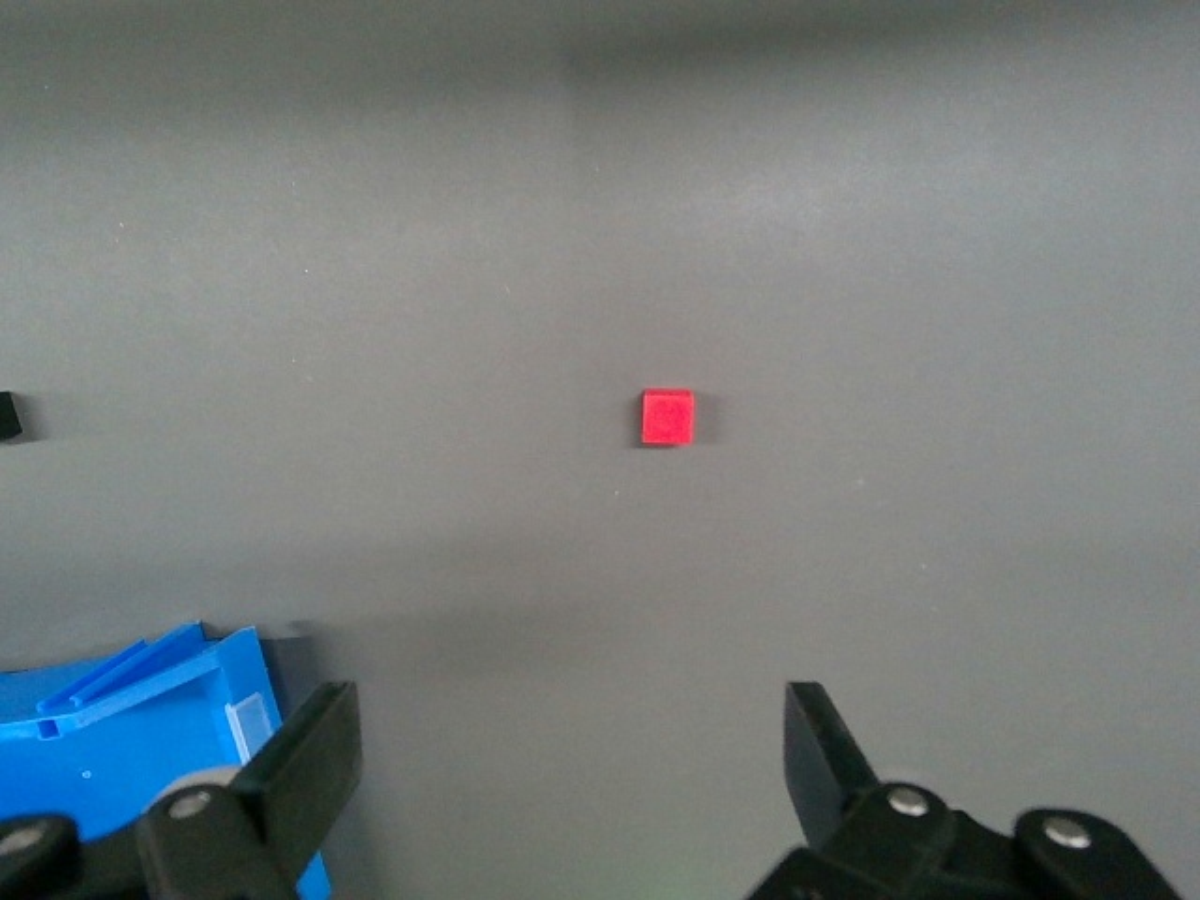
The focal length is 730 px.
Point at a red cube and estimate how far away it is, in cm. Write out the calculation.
Position in the image: (668, 407)
Endpoints: (667, 389), (667, 443)
Size in pixels = 443 - 389 = 54 px
Physical size ≈ 4.0 cm
Distance = focal length * physical size / size in pixels = 730 * 4.0 / 54 = 54.1 cm
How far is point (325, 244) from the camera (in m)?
0.550
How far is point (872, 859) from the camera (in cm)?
9.3
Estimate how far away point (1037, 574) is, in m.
0.572
